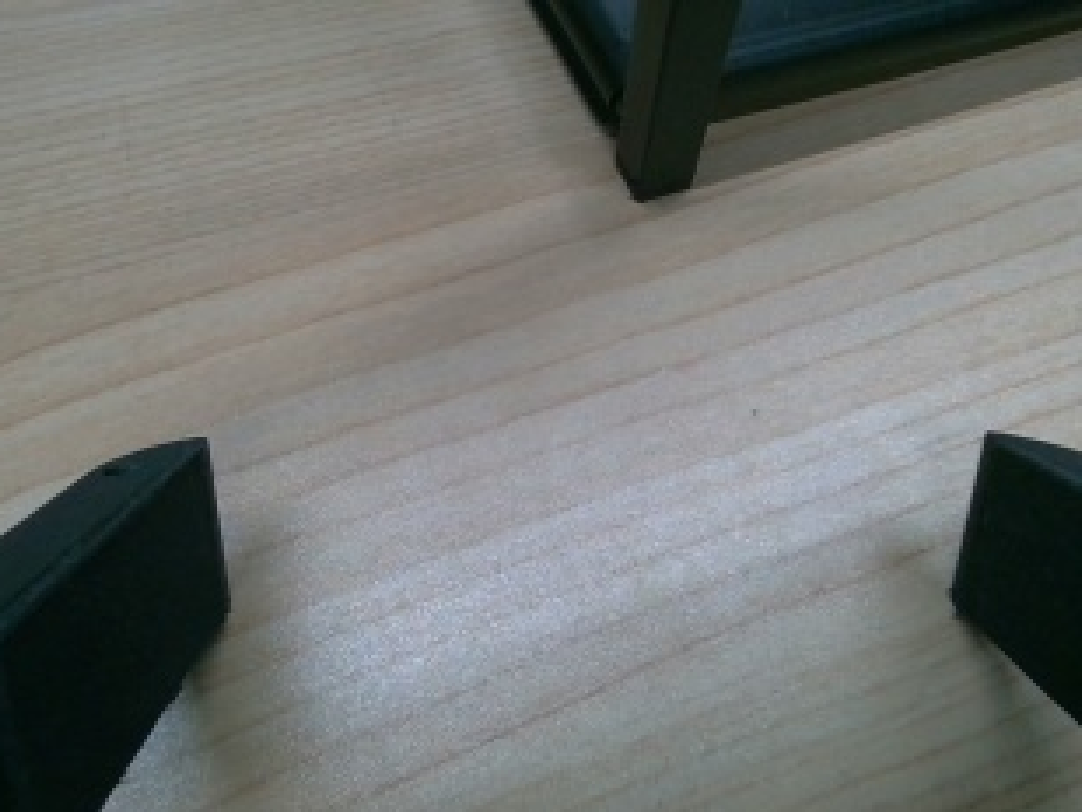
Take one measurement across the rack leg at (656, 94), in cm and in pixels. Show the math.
Actual size ~ 1.1 cm
Opposite edges: (625, 89), (711, 105)
Size in the image = sqrt((711 - 625)**2 + (105 - 89)**2) = 87 px
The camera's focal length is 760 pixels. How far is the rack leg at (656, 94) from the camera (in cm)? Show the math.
Depth = focal length * actual size / size in the image = 760 * 1.1 / 87 = 9.6 cm
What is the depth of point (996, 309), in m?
0.099
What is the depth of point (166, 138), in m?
0.110
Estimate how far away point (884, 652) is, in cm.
8.0
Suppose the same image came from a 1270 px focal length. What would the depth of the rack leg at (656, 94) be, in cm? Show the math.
Depth = focal length * actual size / size in the image = 1270 * 1.1 / 87 = 16.1 cm
